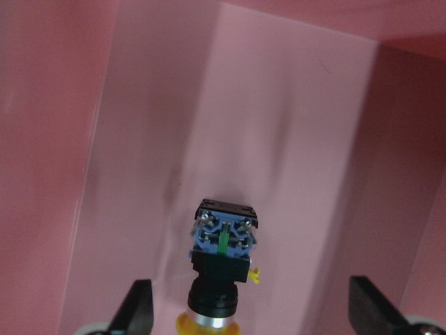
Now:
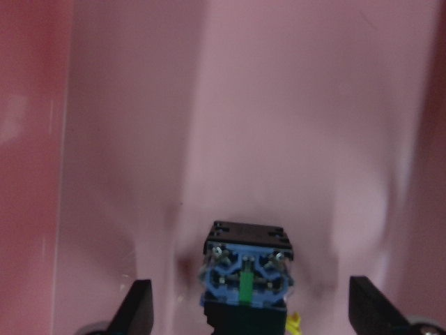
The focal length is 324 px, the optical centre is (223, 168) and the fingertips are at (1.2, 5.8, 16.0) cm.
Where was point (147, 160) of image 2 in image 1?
[157, 149]
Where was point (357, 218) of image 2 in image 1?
[306, 204]
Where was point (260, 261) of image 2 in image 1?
[234, 225]
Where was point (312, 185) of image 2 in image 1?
[276, 178]
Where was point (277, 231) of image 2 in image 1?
[248, 208]
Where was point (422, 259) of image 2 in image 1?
[350, 237]
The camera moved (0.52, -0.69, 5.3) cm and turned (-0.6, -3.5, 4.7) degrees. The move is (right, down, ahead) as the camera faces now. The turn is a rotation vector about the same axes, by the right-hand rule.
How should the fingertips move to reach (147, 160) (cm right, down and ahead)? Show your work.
In image 1: (157, 149)
Lens distortion: small
Without the rotation = (157, 149) rotated by (0.6, 3.5, -4.7) degrees = (176, 150)
Parallax in x = 176 − 147 = 29 px
Pixels from centre = 176 − 223 = -47 px
Depth = (focal length × move right − pixels from centre × move ahead) ÷ parallax = (324 × 0.52 − (-47) × 5.3) ÷ 29 = (168.48 − (-249.1)) ÷ 29 = 417.58 ÷ 29 = 14.4 cm
Right of the camera = (x − centre x) × depth ÷ focal length = (147 − 223) × 14.4 ÷ 324 = -3.4 cm
Down from the camera = (y − centre y) × depth ÷ focal length = (160 − 168) × 14.4 ÷ 324 = -0.4 cm
From the fingertips = (right, down, depth) − fingertips = (-3.4, -0.4, 14.4) − (1.2, 5.8, 16.0) = (-4.6, -6.2, -1.6) cm
Would closing now pinch that exact spot? no
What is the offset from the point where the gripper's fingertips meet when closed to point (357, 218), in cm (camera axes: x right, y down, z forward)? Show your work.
In image 1: (306, 204)
Lens distortion: small
Without the rotation = (306, 204) rotated by (0.6, 3.5, -4.7) degrees = (330, 193)
Parallax in x = 330 − 357 = -27 px
Pixels from centre = 330 − 223 = 107 px
Depth = (focal length × move right − pixels from centre × move ahead) ÷ parallax = (324 × 0.52 − 107 × 5.3) ÷ (-27) = (168.48 − 567.1) ÷ (-27) = -398.62 ÷ (-27) = 14.8 cm
Right of the camera = (x − centre x) × depth ÷ focal length = (357 − 223) × 14.8 ÷ 324 = 6.1 cm
Down from the camera = (y − centre y) × depth ÷ focal length = (218 − 168) × 14.8 ÷ 324 = 2.3 cm
From the fingertips = (right, down, depth) − fingertips = (6.1, 2.3, 14.8) − (1.2, 5.8, 16.0) = (4.9, -3.5, -1.2) cm
Would closing now pinch that exact spot? no
